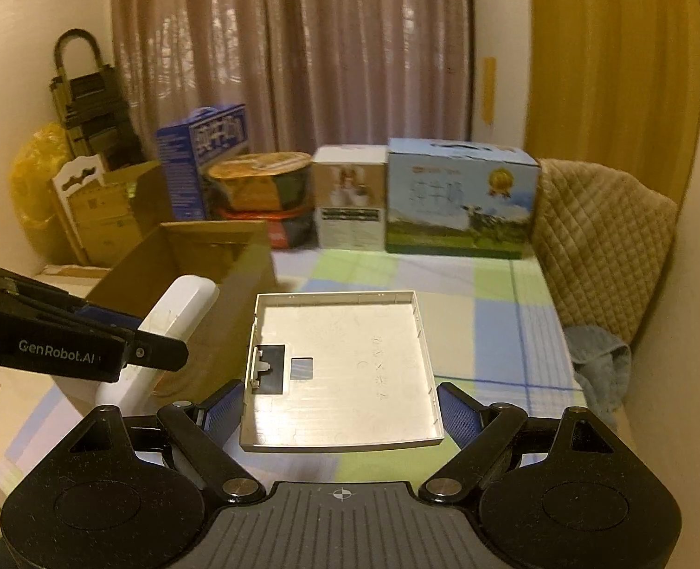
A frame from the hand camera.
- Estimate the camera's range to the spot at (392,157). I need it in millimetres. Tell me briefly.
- The spot at (392,157) is at a depth of 558 mm.
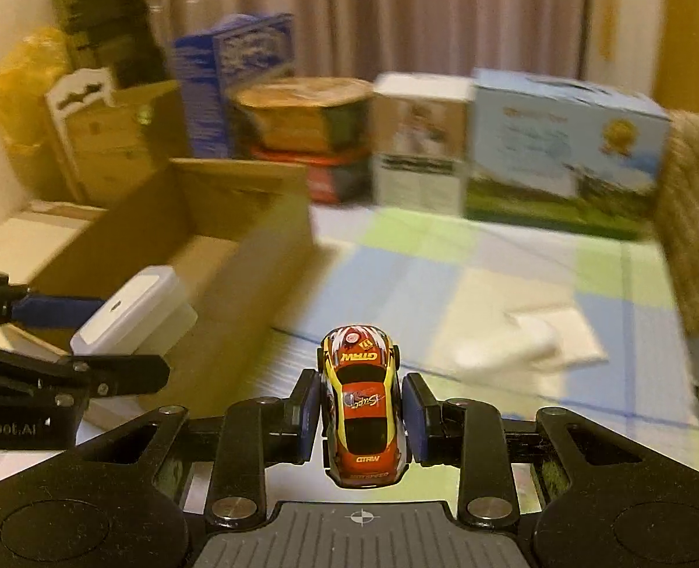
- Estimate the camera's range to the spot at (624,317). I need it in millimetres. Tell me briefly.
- The spot at (624,317) is at a depth of 445 mm.
